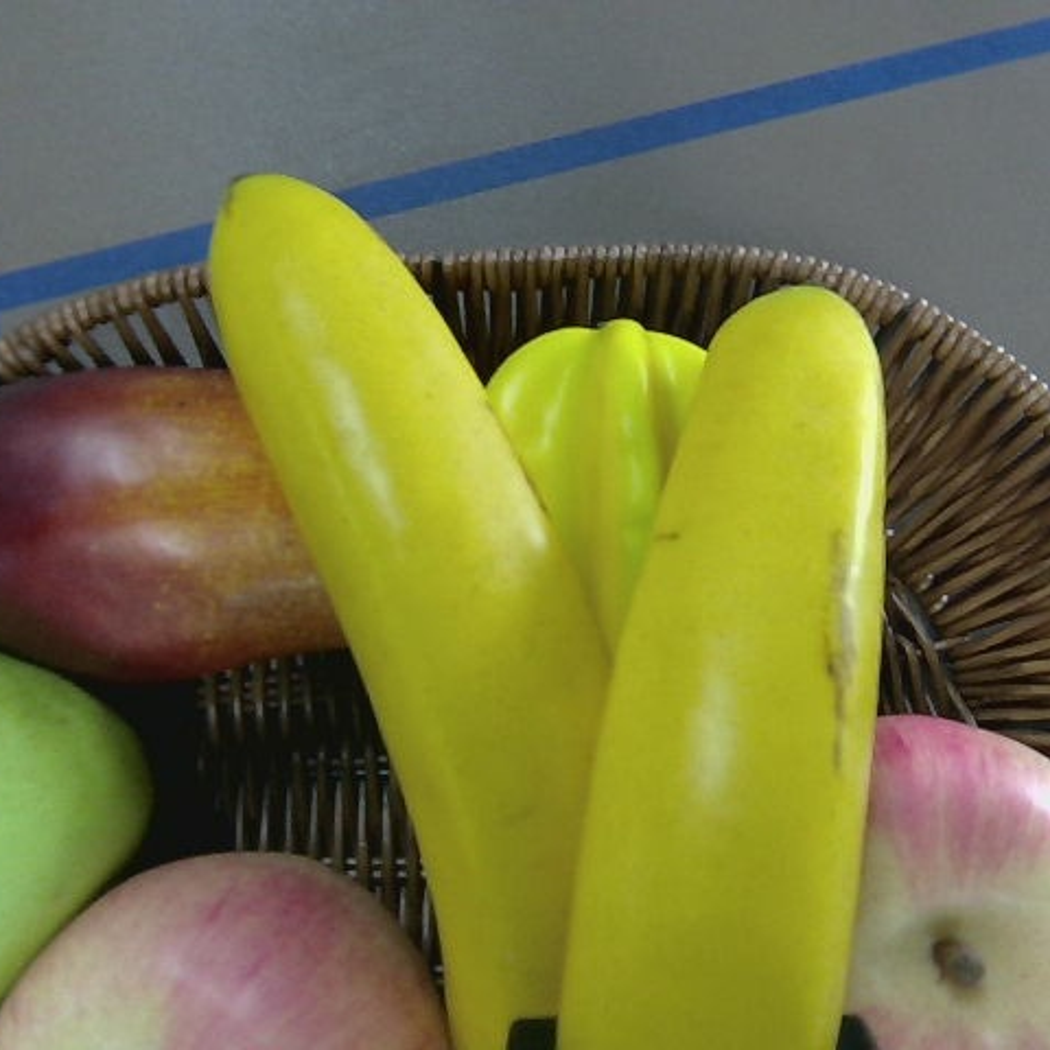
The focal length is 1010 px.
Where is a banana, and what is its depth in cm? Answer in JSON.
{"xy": [716, 891], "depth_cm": 10.7}
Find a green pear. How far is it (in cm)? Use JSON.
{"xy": [20, 775], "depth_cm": 18.6}
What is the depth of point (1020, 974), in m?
0.162
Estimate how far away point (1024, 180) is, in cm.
28.2
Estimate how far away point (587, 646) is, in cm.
14.8
